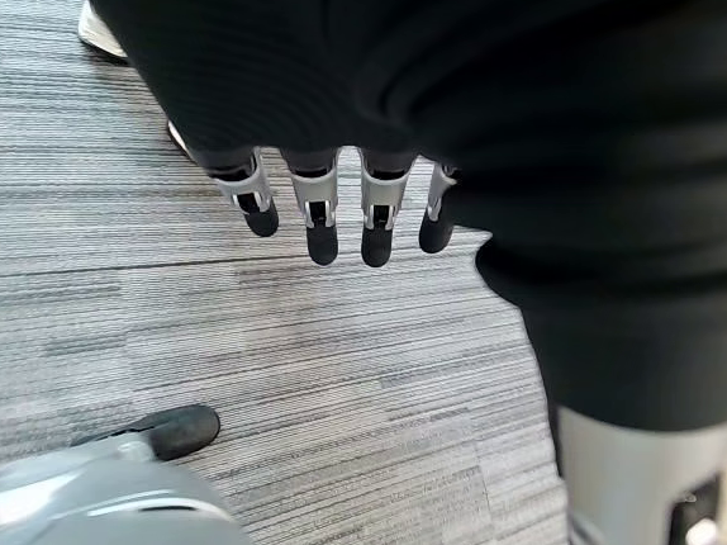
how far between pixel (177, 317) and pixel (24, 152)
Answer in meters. 0.276 meters
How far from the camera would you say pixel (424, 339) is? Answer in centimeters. 64.4 centimeters
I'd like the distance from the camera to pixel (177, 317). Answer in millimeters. 513 millimeters
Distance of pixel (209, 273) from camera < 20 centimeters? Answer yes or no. no
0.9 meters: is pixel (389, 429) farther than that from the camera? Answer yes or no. no
